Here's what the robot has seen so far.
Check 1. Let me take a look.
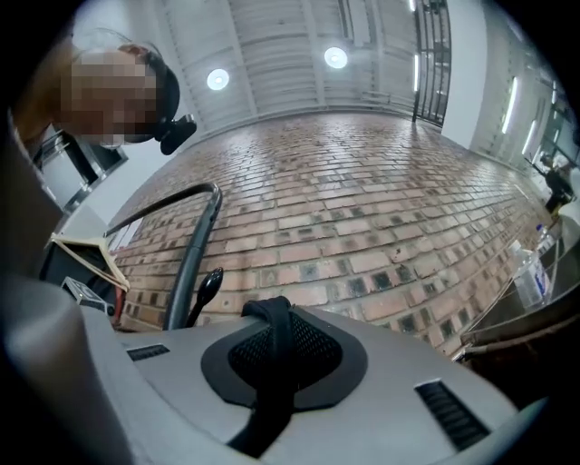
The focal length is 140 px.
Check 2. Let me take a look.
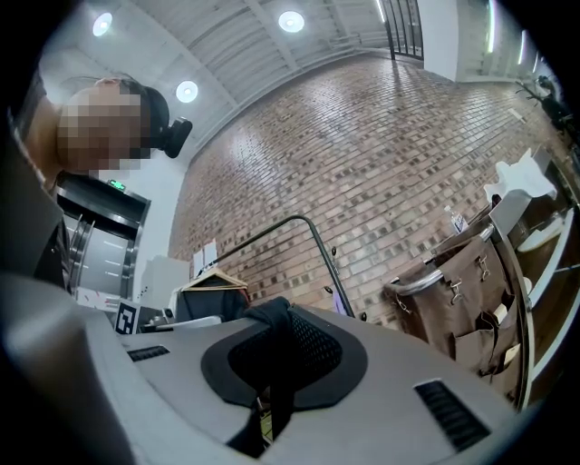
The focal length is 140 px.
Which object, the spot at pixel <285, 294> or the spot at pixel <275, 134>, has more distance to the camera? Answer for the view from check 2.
spot at pixel <275, 134>
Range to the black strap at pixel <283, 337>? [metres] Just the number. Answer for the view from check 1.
0.086
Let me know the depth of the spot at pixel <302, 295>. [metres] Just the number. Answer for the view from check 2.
0.773
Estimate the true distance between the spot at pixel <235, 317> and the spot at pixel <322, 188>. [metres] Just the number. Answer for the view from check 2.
1.063
